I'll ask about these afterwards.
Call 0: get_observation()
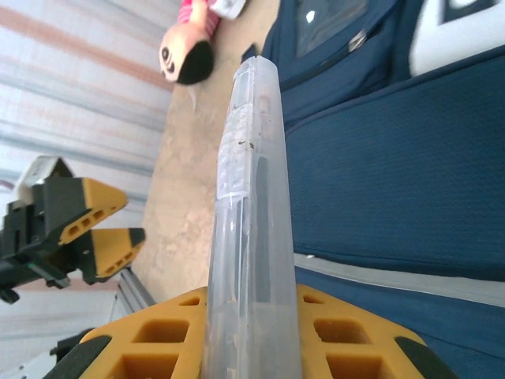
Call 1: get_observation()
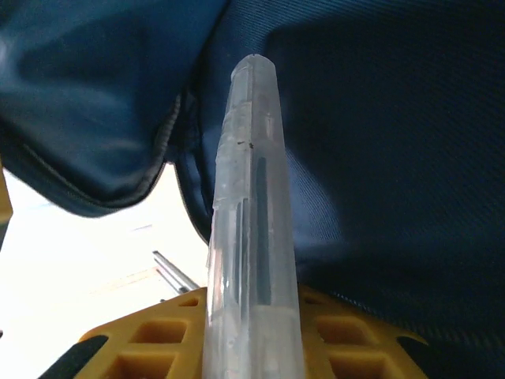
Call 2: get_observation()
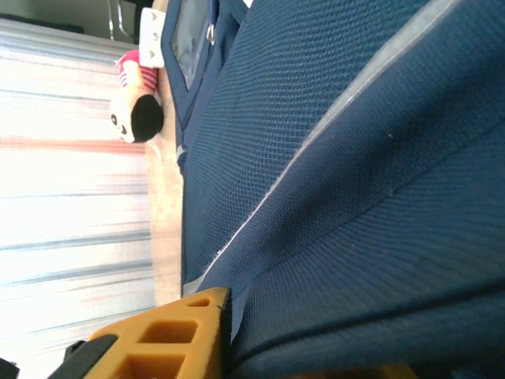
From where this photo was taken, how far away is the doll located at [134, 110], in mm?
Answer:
539
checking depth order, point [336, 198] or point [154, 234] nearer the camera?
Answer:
point [336, 198]
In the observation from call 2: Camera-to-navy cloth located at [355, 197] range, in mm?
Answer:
88
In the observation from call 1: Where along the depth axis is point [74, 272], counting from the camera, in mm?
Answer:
704
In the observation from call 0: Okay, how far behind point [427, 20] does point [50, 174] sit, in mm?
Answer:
142
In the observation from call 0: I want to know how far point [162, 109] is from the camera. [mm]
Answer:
768
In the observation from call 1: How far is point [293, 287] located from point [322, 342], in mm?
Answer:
14
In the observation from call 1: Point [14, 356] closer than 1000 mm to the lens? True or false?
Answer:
true
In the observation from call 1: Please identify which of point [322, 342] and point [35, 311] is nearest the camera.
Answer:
point [322, 342]
